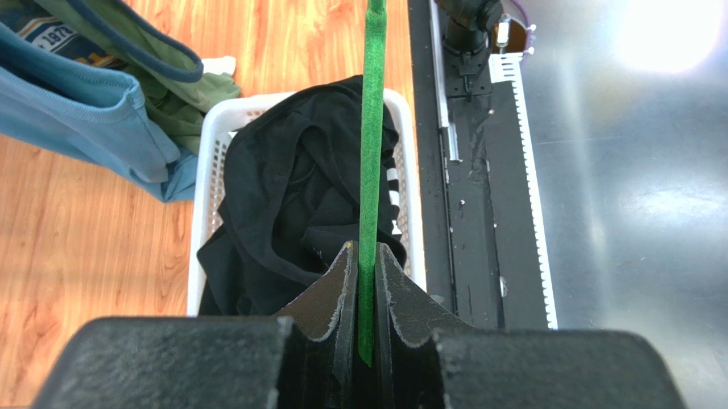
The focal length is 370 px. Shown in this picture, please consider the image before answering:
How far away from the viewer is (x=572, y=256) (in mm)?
503

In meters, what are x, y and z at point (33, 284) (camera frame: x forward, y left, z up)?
(0.541, 0.497, -0.114)

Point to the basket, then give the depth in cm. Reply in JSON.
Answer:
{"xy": [209, 171], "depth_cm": 46.2}

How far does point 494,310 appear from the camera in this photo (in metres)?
0.492

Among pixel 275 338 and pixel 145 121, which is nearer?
pixel 275 338

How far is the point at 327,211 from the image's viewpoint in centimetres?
37.2

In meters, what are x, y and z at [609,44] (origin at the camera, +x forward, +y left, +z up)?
(0.580, -0.383, 0.260)

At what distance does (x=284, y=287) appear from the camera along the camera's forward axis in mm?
368

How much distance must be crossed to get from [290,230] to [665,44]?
64.7cm

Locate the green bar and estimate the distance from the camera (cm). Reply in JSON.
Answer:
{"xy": [372, 128], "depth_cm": 11.5}

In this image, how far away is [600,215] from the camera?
0.514 m

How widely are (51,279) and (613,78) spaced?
0.904 meters

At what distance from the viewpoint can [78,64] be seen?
0.294 m

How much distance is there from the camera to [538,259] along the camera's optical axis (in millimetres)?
504

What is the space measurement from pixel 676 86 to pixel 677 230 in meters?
0.228

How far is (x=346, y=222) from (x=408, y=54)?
36.4cm

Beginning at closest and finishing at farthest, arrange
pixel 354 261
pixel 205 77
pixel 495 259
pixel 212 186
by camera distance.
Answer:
pixel 354 261 → pixel 212 186 → pixel 495 259 → pixel 205 77

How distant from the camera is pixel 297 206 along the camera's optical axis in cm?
37.7

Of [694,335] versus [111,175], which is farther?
[111,175]
